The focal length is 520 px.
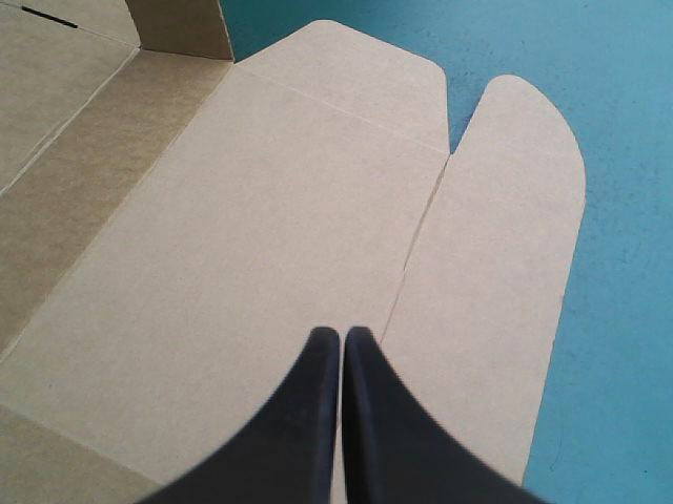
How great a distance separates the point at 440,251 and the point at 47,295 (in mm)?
251

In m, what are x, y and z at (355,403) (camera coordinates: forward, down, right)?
(0.087, 0.030, 0.003)

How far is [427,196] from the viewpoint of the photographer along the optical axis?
376 millimetres

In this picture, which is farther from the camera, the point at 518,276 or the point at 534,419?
the point at 518,276

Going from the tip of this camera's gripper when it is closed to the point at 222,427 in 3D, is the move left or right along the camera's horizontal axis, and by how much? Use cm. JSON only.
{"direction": "left", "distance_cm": 6.3}

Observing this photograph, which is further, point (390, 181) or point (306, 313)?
point (390, 181)

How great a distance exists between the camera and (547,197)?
37.9 centimetres

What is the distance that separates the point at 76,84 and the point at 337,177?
0.223 m

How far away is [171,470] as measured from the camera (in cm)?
27.5

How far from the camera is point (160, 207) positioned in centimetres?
35.9

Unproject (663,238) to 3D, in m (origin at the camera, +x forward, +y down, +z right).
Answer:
(0.364, 0.008, 0.228)

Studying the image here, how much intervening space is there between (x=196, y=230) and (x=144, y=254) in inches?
1.41

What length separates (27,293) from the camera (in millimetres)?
322

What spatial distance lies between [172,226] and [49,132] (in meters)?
0.128

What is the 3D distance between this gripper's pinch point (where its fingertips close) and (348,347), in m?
0.018

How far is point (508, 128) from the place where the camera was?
41.3cm

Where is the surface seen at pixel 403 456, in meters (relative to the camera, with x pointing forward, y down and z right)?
(0.071, 0.031, 0.009)

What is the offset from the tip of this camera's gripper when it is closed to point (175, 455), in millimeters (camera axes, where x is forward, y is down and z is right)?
(157, 89, -87)

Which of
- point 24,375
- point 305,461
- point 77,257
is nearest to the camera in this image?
point 305,461

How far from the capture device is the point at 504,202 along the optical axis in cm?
37.6

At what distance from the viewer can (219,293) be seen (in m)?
0.328

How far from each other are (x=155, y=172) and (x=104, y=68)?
0.119 meters

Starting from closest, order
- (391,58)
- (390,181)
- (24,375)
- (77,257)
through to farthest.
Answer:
(24,375) < (77,257) < (390,181) < (391,58)

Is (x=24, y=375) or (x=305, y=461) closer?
(x=305, y=461)

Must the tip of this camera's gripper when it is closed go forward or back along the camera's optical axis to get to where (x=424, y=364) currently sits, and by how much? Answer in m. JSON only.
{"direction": "forward", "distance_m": 0.189}

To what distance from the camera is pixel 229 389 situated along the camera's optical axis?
298mm

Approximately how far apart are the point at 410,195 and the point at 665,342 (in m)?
0.185
